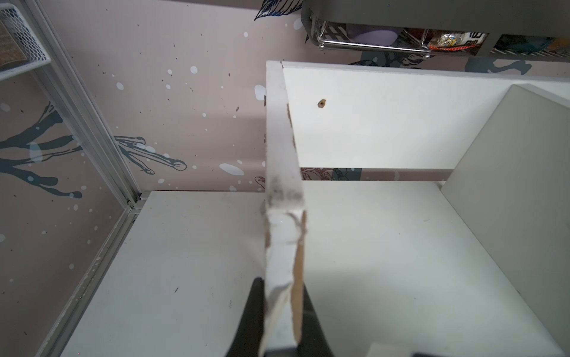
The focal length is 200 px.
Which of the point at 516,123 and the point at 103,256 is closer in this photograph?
the point at 516,123

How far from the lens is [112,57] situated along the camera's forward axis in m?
0.356

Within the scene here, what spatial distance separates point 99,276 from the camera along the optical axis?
0.405m

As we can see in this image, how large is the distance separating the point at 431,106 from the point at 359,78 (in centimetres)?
6.3

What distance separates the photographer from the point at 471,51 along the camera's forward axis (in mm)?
233

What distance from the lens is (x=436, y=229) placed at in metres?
0.183

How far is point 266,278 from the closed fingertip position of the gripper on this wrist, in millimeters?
52

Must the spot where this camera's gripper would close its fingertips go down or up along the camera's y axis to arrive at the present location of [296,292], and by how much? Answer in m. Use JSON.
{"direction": "up", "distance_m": 0.022}

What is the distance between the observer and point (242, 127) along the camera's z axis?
0.463 m

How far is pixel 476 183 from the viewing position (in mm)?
174

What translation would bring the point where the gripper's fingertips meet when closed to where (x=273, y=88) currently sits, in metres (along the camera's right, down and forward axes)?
(-0.004, -0.092, 0.007)

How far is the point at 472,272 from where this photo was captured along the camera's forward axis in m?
0.156

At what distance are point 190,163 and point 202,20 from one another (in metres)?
0.291

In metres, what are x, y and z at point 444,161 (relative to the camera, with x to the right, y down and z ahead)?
(0.151, -0.011, 0.185)

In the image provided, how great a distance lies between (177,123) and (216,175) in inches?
5.93

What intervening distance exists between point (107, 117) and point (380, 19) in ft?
1.696

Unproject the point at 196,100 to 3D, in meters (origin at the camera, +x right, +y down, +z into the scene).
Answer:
(-0.177, -0.144, 0.417)

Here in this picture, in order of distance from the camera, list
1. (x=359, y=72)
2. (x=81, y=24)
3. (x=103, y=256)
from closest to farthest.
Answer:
(x=359, y=72) < (x=81, y=24) < (x=103, y=256)

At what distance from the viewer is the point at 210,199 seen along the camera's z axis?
51.0 centimetres

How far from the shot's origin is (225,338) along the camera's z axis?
1.043 feet

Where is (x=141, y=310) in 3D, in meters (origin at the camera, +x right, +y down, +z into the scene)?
(-0.236, 0.214, 0.337)

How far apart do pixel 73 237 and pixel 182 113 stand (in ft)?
1.021

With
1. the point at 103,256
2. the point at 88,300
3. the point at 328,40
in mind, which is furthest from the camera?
the point at 103,256

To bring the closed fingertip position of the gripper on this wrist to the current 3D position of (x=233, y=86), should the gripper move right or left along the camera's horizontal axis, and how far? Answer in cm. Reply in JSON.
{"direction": "left", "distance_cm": 9.8}

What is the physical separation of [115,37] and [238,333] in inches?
18.45

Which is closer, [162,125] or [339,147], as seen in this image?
[339,147]
